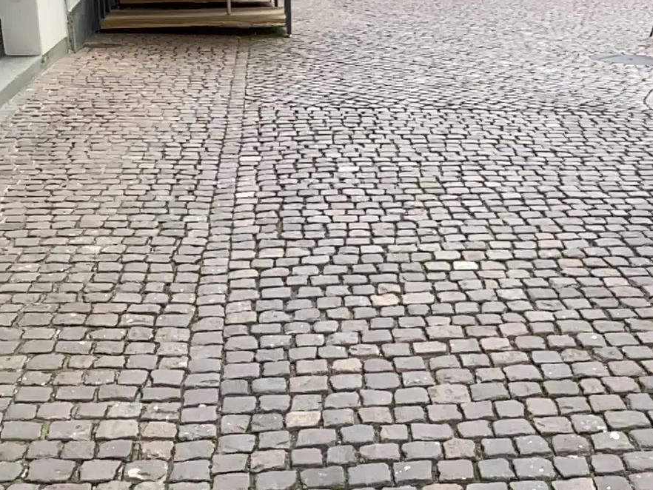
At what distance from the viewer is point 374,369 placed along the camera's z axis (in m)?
3.56

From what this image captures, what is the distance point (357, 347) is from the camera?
12.2ft

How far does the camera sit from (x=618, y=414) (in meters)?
3.22

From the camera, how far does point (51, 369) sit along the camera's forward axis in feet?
11.7

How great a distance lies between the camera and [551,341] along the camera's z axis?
3719mm

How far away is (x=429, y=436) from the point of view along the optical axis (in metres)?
3.15

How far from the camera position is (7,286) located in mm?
4241

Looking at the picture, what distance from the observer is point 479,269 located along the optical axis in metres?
4.39

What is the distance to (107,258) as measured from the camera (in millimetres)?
4528
